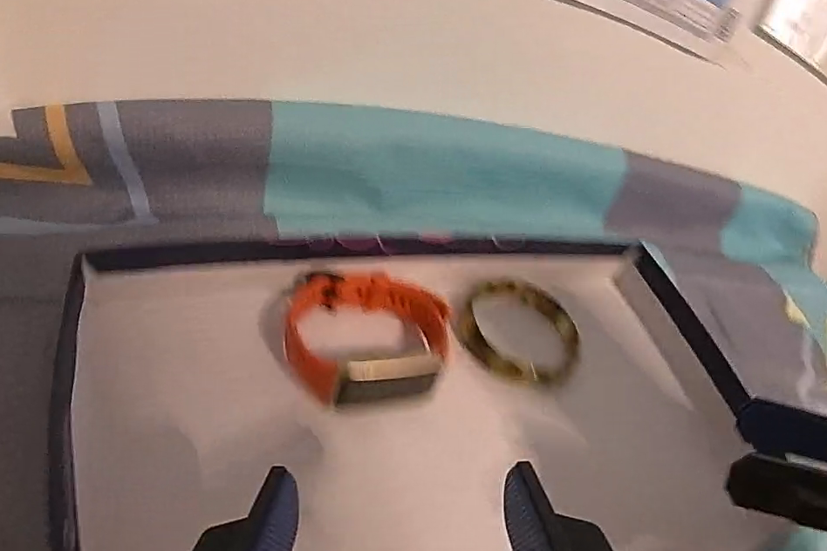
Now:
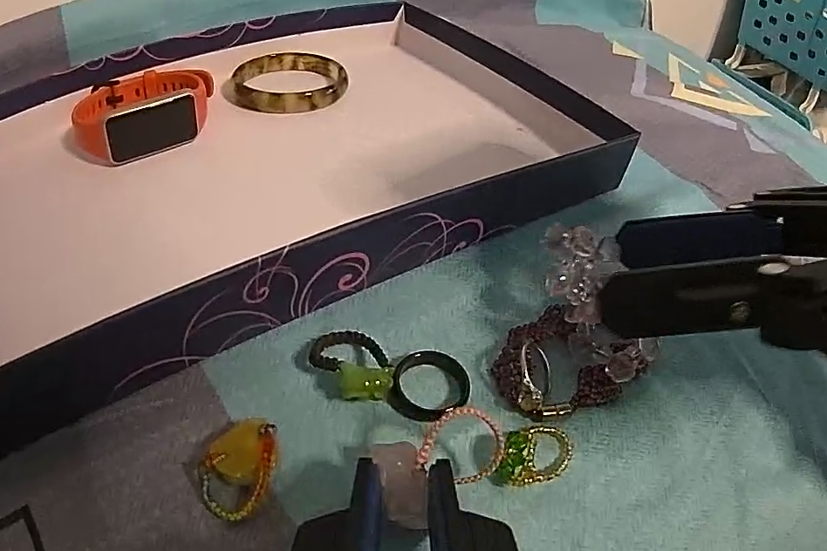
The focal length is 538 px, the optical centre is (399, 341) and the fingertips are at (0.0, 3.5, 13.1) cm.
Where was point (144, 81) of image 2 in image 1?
[371, 284]
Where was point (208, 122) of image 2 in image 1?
[436, 373]
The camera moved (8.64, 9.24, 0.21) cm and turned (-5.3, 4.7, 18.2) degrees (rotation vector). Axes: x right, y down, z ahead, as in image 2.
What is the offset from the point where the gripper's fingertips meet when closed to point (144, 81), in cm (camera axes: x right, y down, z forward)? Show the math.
Match in image 1: (371, 284)
Lens distortion: too large to triangulate
Depth: about 22.2 cm
Right of the camera: about -12.6 cm
Down from the camera: about -12.9 cm
Offset = (right, down, depth) - fingertips = (-12.6, -12.9, 22.2) - (0.0, 3.5, 13.1) = (-12.6, -16.4, 9.1) cm
Between the fingers? no
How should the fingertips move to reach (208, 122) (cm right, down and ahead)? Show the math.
Match in image 1: (436, 373)
Lens distortion: too large to triangulate
Depth: about 22.5 cm
Right of the camera: about -8.9 cm
Down from the camera: about -10.2 cm
Offset = (right, down, depth) - fingertips = (-8.9, -10.2, 22.5) - (0.0, 3.5, 13.1) = (-8.9, -13.7, 9.4) cm
Between the fingers? no
